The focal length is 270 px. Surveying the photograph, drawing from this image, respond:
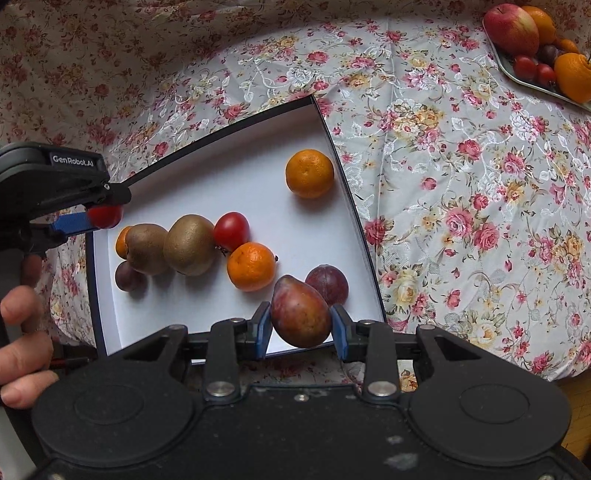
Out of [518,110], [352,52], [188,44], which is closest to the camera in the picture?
[518,110]

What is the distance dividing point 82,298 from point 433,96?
20.73 inches

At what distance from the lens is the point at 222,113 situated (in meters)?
0.293

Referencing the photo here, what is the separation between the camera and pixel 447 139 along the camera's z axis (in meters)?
0.226

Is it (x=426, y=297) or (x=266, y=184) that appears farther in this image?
(x=266, y=184)

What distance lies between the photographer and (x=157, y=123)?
0.326 m

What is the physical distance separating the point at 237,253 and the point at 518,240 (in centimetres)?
25.4

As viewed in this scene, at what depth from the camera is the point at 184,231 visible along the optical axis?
22.9 cm

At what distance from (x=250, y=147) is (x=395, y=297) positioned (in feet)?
0.657

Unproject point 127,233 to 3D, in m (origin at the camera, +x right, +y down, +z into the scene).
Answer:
(-0.177, -0.009, 0.237)

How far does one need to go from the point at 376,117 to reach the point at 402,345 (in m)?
0.231

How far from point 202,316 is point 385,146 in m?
0.242

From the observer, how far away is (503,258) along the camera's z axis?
0.198 m

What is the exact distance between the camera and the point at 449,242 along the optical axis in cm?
21.2

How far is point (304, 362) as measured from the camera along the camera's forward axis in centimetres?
22.9

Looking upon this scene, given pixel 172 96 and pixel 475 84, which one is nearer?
pixel 475 84

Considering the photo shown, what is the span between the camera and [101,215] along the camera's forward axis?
0.557 ft

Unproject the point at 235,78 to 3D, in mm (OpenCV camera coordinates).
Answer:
(-87, -210, 301)

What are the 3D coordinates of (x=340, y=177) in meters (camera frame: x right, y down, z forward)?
(0.033, -0.059, 0.241)

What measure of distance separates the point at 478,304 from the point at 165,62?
0.518 meters

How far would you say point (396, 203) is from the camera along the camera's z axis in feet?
0.753

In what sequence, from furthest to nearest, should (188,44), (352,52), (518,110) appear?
(188,44) > (352,52) > (518,110)

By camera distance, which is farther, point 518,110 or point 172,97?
point 172,97
